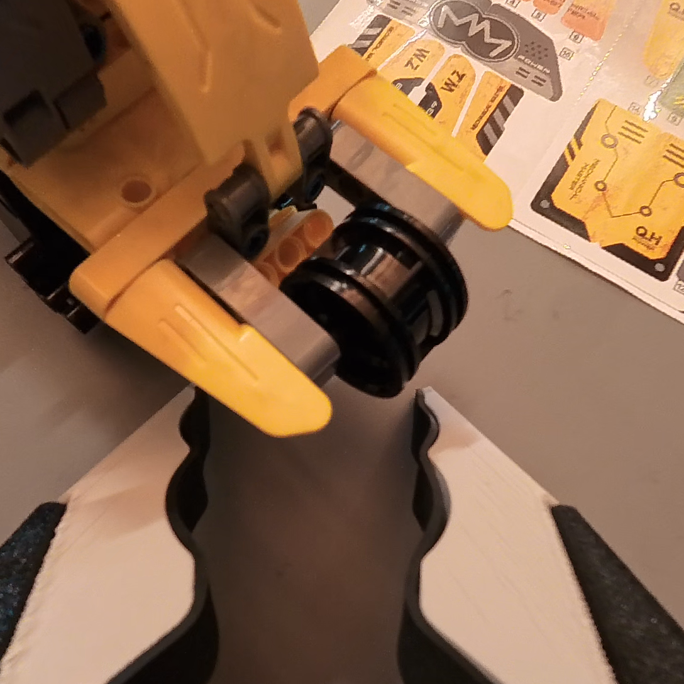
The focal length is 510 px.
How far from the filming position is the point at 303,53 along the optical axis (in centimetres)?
8.4

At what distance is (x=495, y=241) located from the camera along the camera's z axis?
181 mm

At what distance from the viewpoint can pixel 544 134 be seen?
0.654 ft

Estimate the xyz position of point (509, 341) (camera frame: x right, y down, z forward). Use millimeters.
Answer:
(52, 2, 166)

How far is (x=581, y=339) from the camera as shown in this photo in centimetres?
16.8

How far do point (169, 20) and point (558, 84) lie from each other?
17.8cm

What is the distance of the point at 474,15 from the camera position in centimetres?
21.9

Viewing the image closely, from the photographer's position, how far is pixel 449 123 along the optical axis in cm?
19.9

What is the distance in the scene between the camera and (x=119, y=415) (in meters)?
0.148

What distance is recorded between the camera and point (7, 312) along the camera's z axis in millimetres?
158

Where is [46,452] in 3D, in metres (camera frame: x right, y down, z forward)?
(-0.088, 0.034, 0.141)

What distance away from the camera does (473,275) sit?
0.175m

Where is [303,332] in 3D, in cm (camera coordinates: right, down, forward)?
(-0.7, 0.0, 8.4)
